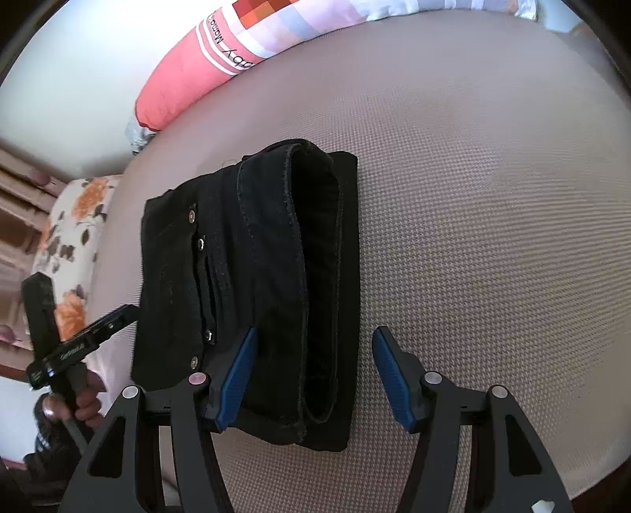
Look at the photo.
Quick one: point column 477, row 348 nearer the lens than point column 148, row 190? Reply YES or NO.
Answer: YES
So how far away from us is point column 258, row 423 in this picture, in cm? Just the number.
Answer: 10.9
Camera-to-point column 428, row 457 range, in cm? Just the number.
Answer: 4.1
